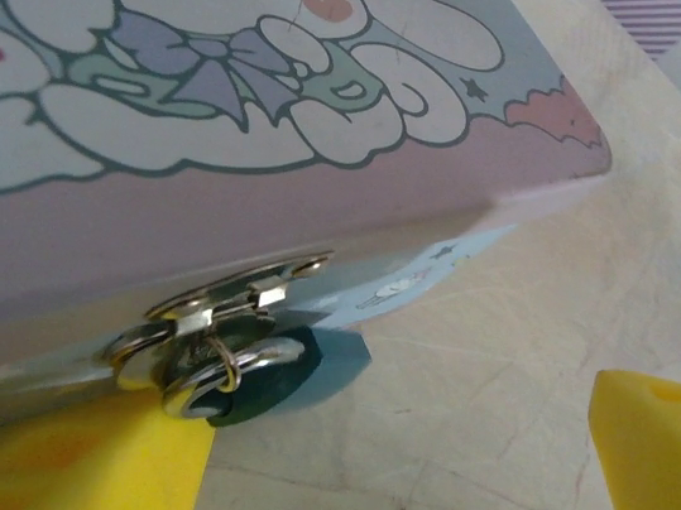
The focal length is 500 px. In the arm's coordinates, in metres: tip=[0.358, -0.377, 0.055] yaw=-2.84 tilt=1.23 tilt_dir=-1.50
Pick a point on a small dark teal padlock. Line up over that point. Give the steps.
Small dark teal padlock: pixel (267, 373)
Where the gripper would land: (320, 444)
Gap right in the picture: about -0.028 m
Gap up in the picture: about -0.003 m
Picture right, in the arm's axes = (cos(yaw), sin(yaw)) = (cos(-2.84), sin(-2.84)) = (-0.955, -0.297)
Picture up, in the arm's axes = (-sin(yaw), cos(yaw)) = (0.297, -0.955)
Move = gap right * picture right + gap up * picture up = -0.028 * (-0.955, -0.297) + (-0.003) * (0.297, -0.955) = (0.026, 0.011) m
New position = tip + move = (0.358, -0.377) + (0.026, 0.011) = (0.384, -0.366) m
Length of the move = sqrt(0.026^2 + 0.011^2) = 0.028 m
Already lined up (within 0.02 m)? 0.028 >= 0.02, so no
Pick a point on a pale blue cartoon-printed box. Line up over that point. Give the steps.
Pale blue cartoon-printed box: pixel (254, 96)
Where the gripper would land: (320, 444)
Gap right in the picture: about -0.046 m
Gap up in the picture: about 0.012 m
Picture right, in the arm's axes = (cos(yaw), sin(yaw)) = (cos(-2.84), sin(-2.84)) = (-0.955, -0.297)
Picture up, in the arm's axes = (-sin(yaw), cos(yaw)) = (0.297, -0.955)
Move = gap right * picture right + gap up * picture up = -0.046 * (-0.955, -0.297) + 0.012 * (0.297, -0.955) = (0.047, 0.002) m
New position = tip + move = (0.358, -0.377) + (0.047, 0.002) = (0.405, -0.375) m
Length of the move = sqrt(0.047^2 + 0.002^2) = 0.047 m
Already lined up (within 0.02 m)? 0.047 >= 0.02, so no
